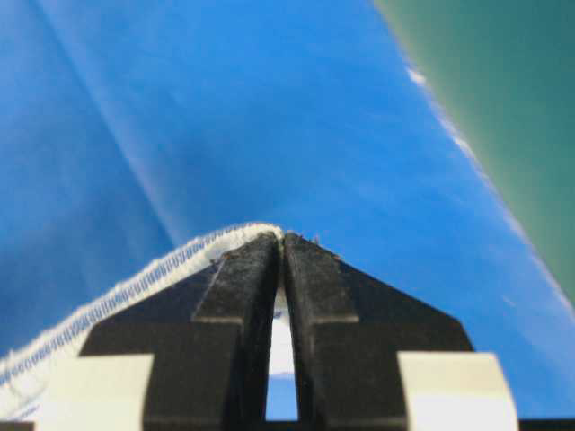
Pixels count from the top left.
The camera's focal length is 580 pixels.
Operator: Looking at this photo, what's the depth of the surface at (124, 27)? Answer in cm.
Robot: 33.1 cm
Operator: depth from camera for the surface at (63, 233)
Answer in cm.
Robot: 29.7 cm
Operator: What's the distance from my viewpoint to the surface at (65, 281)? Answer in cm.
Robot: 29.1 cm
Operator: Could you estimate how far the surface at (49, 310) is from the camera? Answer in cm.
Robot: 28.6 cm
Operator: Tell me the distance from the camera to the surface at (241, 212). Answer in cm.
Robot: 31.2 cm
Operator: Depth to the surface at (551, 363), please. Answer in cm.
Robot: 31.4 cm
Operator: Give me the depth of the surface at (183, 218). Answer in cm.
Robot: 30.7 cm
